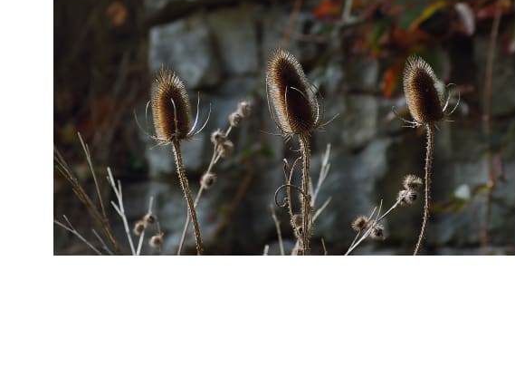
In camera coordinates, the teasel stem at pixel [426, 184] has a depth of 0.90 m.
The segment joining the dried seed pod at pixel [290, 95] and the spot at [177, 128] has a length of 0.10 m.
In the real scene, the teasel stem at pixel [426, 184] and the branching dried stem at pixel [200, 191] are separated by 0.20 m, point to point.
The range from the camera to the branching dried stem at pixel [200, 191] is 0.95 m.
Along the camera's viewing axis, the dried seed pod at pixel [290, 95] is 0.88 m out.
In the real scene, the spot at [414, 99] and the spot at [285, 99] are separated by 0.11 m, point to point.
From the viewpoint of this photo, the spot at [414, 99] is 0.88 m away.
